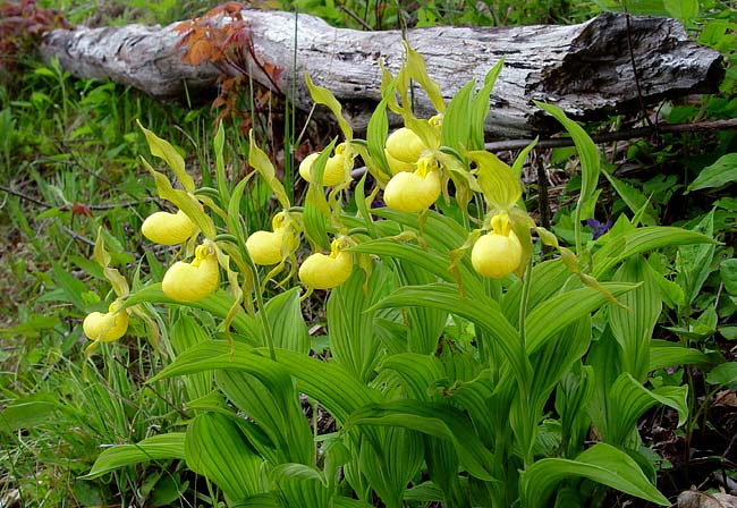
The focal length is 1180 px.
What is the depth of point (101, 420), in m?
1.21
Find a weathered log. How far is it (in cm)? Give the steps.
Location: (445, 50)
Endpoints: (42, 50), (722, 73)
Apparent span = √((722 − 42)² + (73 − 50)²) = 680 px
True span ≈ 74.3 cm
Distance = focal length × true span ÷ apparent span = 1180 × 74.3 ÷ 680 = 128.9 cm
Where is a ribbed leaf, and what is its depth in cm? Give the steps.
Location: (295, 363)
Endpoints: (179, 356), (379, 395)
Apparent span = √((379 − 179)² + (395 − 356)²) = 204 px
True span ≈ 15.3 cm
Distance = focal length × true span ÷ apparent span = 1180 × 15.3 ÷ 204 = 88.5 cm
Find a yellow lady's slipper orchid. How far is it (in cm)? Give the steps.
Location: (497, 250)
Endpoints: (489, 277), (506, 213)
Apparent span = √((506 − 489)² + (277 − 213)²) = 66 px
True span ≈ 4.3 cm
Distance = focal length × true span ÷ apparent span = 1180 × 4.3 ÷ 66 = 76.9 cm
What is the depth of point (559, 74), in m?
1.17
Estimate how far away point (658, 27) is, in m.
1.12
